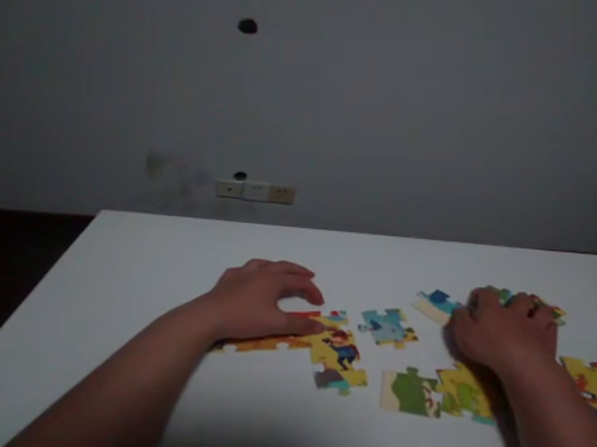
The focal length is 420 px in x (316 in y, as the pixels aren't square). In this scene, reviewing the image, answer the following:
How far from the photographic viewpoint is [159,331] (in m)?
0.365

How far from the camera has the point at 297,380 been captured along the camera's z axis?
38.8 cm

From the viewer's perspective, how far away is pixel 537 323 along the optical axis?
42.1 cm

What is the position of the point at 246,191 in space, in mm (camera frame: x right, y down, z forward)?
(-168, -134, 1402)

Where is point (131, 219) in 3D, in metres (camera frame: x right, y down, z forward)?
(-0.223, -0.005, 0.585)

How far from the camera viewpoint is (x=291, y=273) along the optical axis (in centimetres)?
46.8

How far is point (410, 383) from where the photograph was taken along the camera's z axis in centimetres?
39.1

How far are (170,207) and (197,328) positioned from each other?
1.094 metres

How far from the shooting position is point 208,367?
1.291 feet

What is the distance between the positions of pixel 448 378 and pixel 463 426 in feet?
0.189

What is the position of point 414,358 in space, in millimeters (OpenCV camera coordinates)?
(122, 189, 420)

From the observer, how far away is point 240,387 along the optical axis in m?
0.376

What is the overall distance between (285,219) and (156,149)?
1.659ft

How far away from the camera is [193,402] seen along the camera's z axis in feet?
1.182

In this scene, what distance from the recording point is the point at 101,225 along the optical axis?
58.1cm

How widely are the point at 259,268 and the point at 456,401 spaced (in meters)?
0.267
